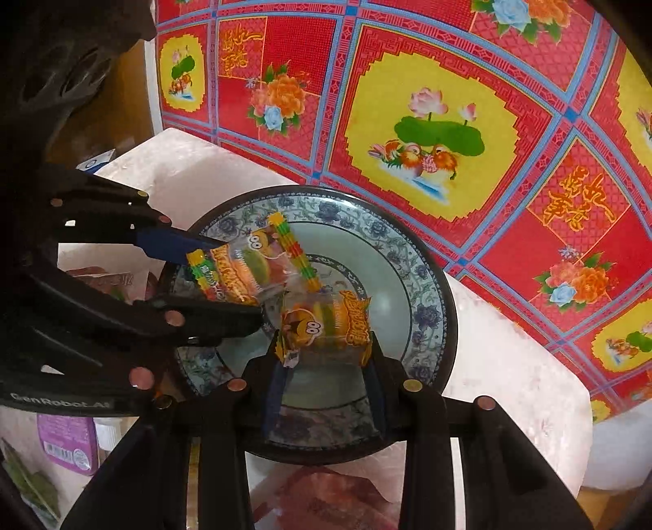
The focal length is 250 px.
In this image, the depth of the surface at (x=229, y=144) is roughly 243 mm.
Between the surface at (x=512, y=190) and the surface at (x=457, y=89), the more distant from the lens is the surface at (x=512, y=190).
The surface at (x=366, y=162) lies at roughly 179 mm from the camera.
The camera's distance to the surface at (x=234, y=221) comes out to 160 mm.
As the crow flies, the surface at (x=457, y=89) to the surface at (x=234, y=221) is 169 mm.
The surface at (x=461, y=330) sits 156 mm from the camera.
